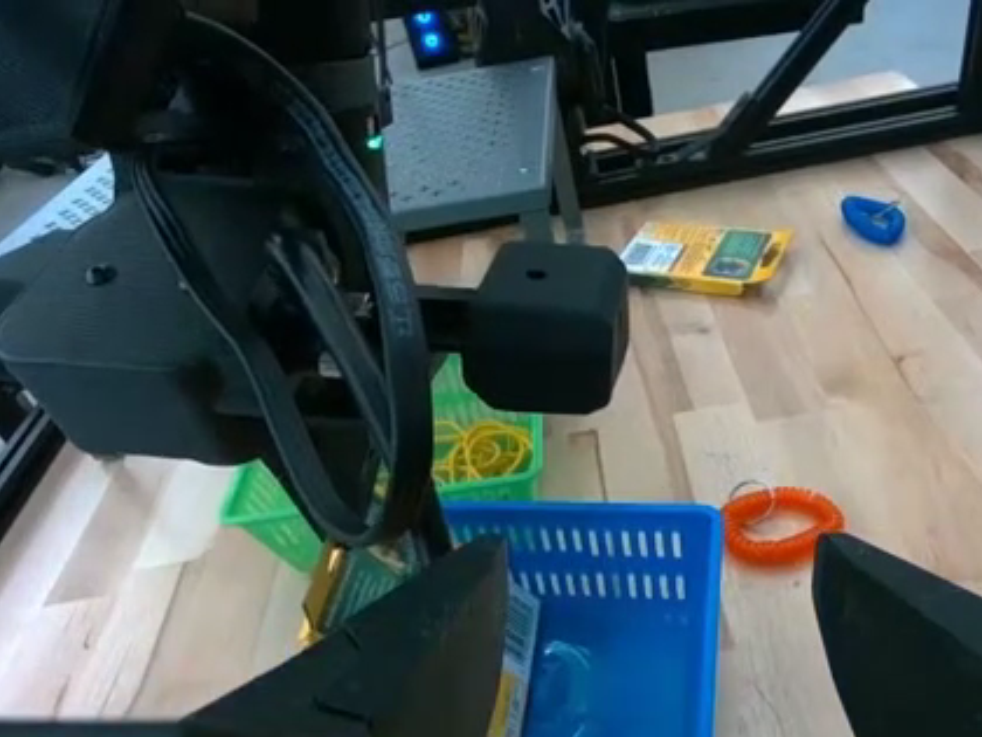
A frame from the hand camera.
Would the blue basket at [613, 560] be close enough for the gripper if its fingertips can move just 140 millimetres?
Nope
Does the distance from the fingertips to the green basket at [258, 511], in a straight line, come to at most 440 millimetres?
Yep
